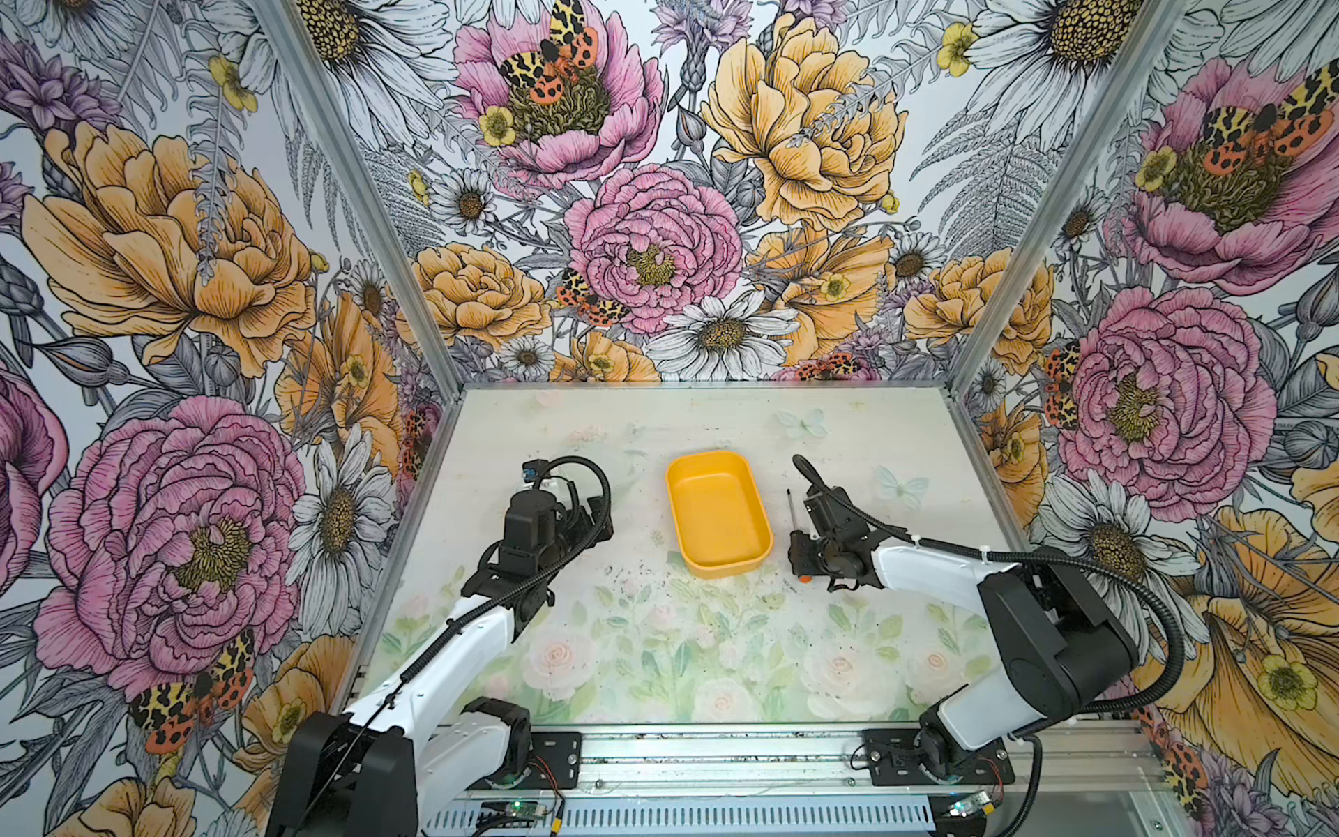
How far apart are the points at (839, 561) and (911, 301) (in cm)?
64.9
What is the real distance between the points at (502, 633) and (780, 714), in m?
0.46
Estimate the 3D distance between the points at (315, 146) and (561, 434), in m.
0.63
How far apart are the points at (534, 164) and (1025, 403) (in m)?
1.02
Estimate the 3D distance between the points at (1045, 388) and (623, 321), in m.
0.83
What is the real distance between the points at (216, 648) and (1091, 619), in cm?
94.8
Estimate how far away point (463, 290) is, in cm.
108.4
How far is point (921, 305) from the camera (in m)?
1.12
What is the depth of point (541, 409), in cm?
120.4
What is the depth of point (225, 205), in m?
0.65
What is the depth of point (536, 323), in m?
1.15
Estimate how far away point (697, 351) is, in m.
1.21
